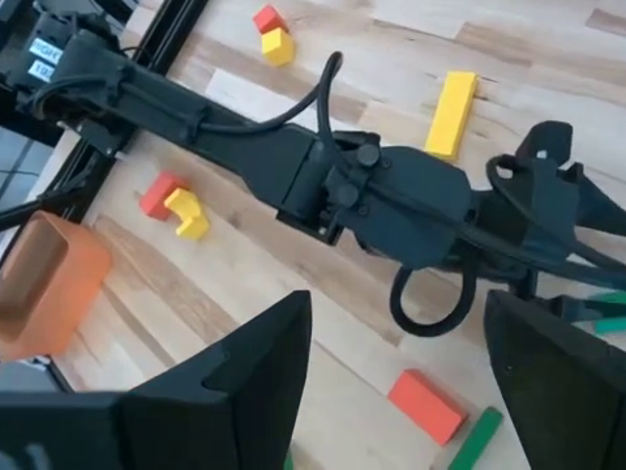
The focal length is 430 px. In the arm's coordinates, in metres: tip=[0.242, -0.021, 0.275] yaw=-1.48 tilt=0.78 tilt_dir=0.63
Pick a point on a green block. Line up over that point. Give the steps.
Green block: pixel (470, 452)
Going straight down, the gripper lands at: (529, 349)
Error right in the picture ≈ -0.050 m
Error up in the picture ≈ -0.079 m
Picture right, in the arm's axes = (cos(yaw), sin(yaw)) = (cos(-1.48), sin(-1.48)) = (0.091, -0.996)
Picture up, in the arm's axes = (-sin(yaw), cos(yaw)) = (0.996, 0.091)
Move = error right · picture right + error up · picture up = -0.050 · (0.091, -0.996) + (-0.079) · (0.996, 0.091) = (-0.083, 0.043) m
New position = tip + move = (0.242, -0.021) + (-0.083, 0.043) = (0.159, 0.022) m
Length of the move = √((-0.083)² + 0.043²) = 0.093 m
Lined up before moving (within 0.02 m)? 0.093 ≥ 0.02, so no
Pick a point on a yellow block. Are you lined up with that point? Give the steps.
Yellow block: pixel (458, 89)
Going straight down, the gripper lands at: (529, 349)
Error right in the picture ≈ -0.039 m
Error up in the picture ≈ 0.254 m
Picture right, in the arm's axes = (cos(yaw), sin(yaw)) = (cos(-1.48), sin(-1.48)) = (0.091, -0.996)
Picture up, in the arm's axes = (-sin(yaw), cos(yaw)) = (0.996, 0.091)
Move = error right · picture right + error up · picture up = -0.039 · (0.091, -0.996) + 0.254 · (0.996, 0.091) = (0.249, 0.062) m
New position = tip + move = (0.242, -0.021) + (0.249, 0.062) = (0.491, 0.041) m
Length of the move = √(0.249² + 0.062²) = 0.257 m
Lined up (within 0.02 m)? 0.257 ≥ 0.02, so no
